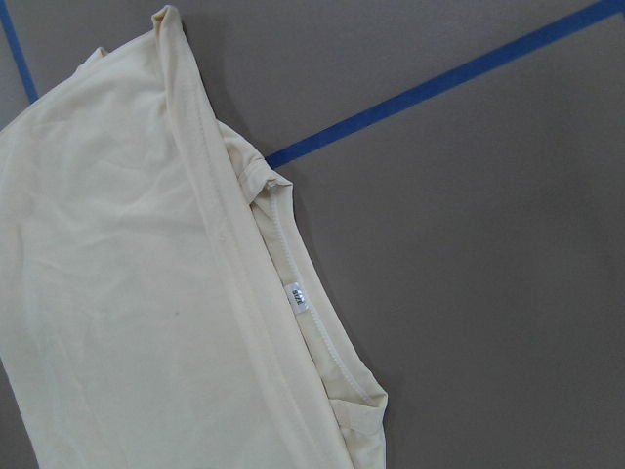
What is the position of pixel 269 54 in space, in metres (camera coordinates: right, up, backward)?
(-0.029, 0.118, -0.297)

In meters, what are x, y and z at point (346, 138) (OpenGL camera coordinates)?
(0.021, 0.061, -0.289)

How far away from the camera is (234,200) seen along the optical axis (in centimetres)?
30.8

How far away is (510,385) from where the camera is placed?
0.886 feet

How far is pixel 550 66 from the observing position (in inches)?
10.00

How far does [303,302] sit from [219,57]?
17.6 centimetres

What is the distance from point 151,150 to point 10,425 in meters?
0.281

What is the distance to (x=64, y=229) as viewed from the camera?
36.0 cm

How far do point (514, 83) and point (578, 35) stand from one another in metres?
0.040

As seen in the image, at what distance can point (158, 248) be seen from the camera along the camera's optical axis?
0.335m

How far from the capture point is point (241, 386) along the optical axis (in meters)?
0.315

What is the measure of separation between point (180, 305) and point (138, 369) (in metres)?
0.066

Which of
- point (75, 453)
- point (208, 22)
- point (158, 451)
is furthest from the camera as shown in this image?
point (75, 453)

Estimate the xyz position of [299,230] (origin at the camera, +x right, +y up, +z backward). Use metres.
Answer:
(-0.010, 0.002, -0.301)

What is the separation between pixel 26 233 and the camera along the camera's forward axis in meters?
0.373

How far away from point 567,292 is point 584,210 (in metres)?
0.047

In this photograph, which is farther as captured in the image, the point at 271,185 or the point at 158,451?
the point at 158,451

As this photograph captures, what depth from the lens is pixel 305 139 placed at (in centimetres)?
29.5

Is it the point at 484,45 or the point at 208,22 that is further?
the point at 208,22

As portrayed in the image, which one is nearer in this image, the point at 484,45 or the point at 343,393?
the point at 484,45

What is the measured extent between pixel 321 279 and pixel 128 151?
17.4cm

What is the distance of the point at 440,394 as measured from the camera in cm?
28.2

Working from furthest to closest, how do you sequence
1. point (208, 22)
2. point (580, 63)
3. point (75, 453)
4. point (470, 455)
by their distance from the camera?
point (75, 453) → point (208, 22) → point (470, 455) → point (580, 63)
